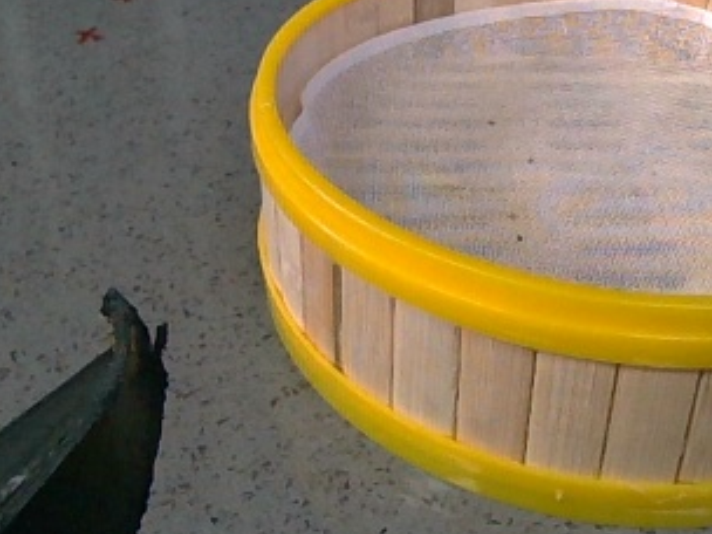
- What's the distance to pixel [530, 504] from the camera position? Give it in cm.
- 23 cm
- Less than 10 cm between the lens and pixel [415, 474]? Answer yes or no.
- No
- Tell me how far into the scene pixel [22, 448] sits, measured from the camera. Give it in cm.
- 8 cm
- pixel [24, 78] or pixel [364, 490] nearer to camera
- Pixel [364, 490]
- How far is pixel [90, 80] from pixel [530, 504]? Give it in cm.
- 28 cm
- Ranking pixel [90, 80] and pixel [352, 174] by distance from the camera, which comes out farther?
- Pixel [90, 80]
